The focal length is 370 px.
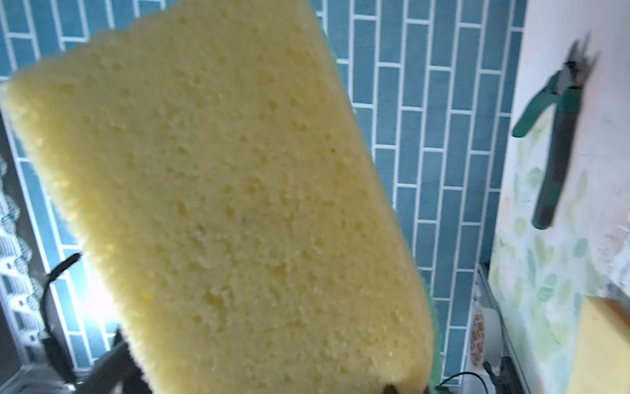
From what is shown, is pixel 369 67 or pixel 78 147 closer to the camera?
pixel 78 147

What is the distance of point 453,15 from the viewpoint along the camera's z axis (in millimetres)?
535

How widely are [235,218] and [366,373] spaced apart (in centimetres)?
3.9

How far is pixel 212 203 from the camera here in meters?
0.079

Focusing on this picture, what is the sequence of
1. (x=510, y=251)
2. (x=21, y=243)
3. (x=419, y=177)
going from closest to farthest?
(x=510, y=251) < (x=419, y=177) < (x=21, y=243)

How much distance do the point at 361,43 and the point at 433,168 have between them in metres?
0.225

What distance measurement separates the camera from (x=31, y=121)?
80 mm

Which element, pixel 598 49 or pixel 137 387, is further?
pixel 598 49

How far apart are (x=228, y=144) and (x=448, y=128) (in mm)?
575

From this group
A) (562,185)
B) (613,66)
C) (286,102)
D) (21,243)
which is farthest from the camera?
(21,243)

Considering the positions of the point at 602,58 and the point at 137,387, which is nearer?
the point at 137,387

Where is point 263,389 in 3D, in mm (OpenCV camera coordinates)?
(-9, 36, 81)

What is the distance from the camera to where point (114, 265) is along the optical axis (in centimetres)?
8.1

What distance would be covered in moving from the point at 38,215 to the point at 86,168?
2.743ft

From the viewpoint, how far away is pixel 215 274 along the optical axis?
0.262 ft

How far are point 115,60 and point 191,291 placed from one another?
4.2 cm

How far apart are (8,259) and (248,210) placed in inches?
37.04

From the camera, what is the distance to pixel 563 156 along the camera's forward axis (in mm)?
318

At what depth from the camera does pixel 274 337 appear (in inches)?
3.14

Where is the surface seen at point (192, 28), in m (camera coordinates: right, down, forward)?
(-0.022, -0.030, 0.076)

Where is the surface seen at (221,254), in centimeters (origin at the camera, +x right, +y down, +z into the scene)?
(-1.7, 1.1, 8.0)

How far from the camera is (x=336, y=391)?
0.079m

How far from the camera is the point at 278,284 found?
0.079 m
